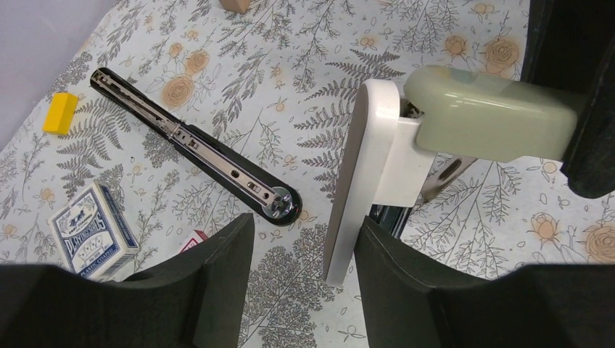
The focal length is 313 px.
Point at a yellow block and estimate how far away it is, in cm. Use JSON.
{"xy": [60, 112], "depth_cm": 36.7}
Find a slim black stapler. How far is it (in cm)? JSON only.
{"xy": [192, 141], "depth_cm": 29.6}
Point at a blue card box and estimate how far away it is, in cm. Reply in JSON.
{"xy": [90, 235], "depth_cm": 30.3}
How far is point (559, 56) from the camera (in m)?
0.109
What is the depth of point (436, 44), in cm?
29.0
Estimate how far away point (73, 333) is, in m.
0.038
